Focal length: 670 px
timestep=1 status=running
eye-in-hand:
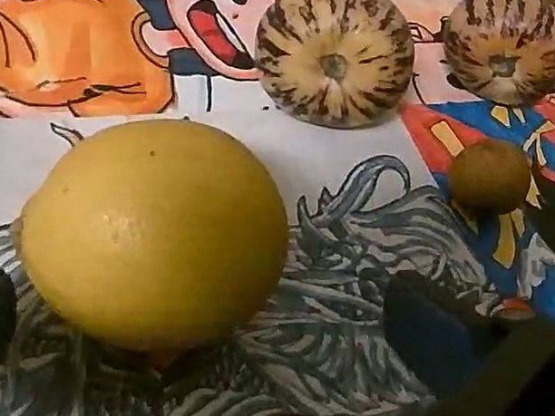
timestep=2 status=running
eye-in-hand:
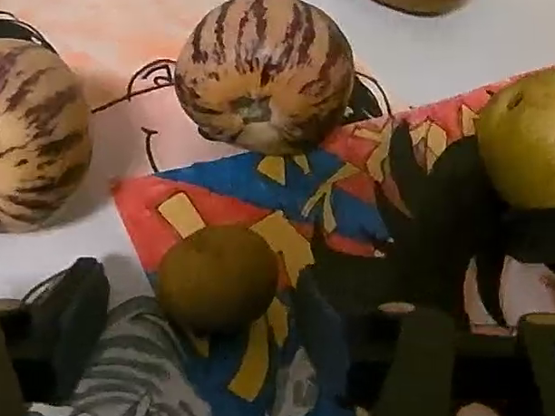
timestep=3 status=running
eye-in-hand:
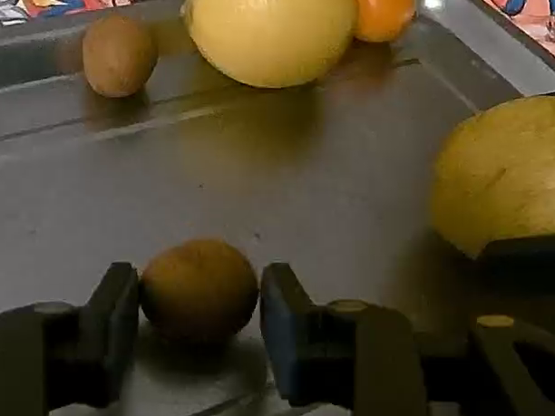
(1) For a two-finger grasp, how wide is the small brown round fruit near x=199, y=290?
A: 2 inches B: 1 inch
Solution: B: 1 inch
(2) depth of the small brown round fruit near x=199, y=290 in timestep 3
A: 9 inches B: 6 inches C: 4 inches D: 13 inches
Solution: B: 6 inches
